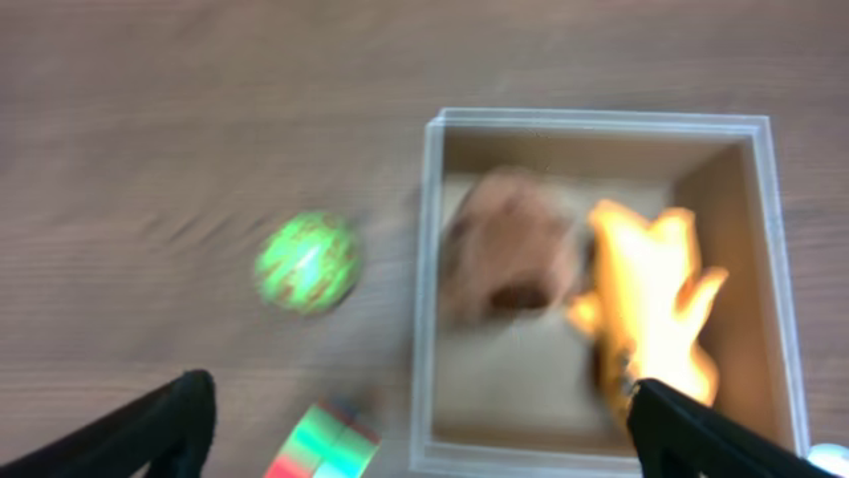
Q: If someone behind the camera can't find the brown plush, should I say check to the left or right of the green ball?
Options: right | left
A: right
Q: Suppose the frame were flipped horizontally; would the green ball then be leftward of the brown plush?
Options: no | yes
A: no
